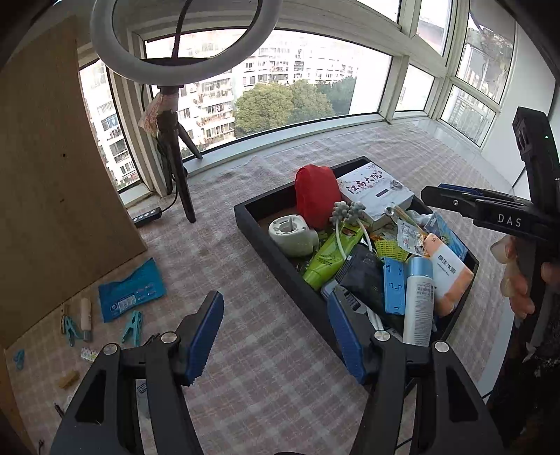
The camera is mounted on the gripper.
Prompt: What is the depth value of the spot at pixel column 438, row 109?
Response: 0.937 metres

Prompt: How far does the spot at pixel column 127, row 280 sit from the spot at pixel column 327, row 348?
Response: 0.308 metres

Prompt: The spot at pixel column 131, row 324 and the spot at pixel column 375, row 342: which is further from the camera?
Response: the spot at pixel column 131, row 324

